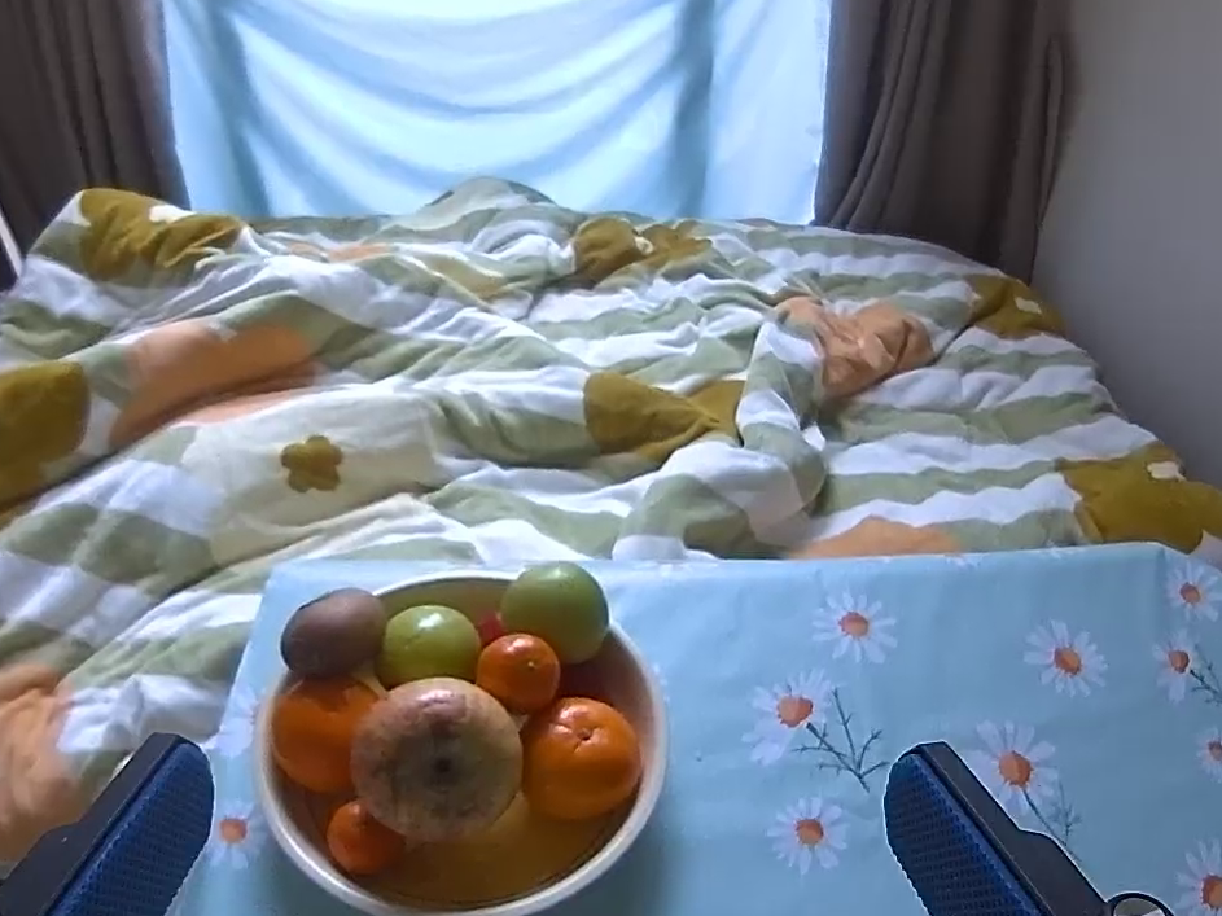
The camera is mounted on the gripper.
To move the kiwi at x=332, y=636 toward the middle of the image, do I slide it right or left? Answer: right
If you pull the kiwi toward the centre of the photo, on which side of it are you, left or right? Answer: right
